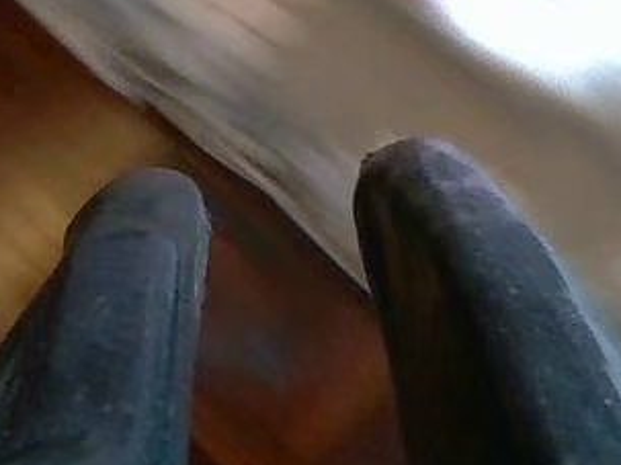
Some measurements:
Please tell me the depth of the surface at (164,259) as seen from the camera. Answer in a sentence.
That's 0.072 metres.
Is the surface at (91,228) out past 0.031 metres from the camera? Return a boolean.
True
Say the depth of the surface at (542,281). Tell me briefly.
Estimated at 0.068 metres.
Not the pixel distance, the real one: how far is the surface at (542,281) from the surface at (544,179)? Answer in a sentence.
The distance is about 0.216 metres.
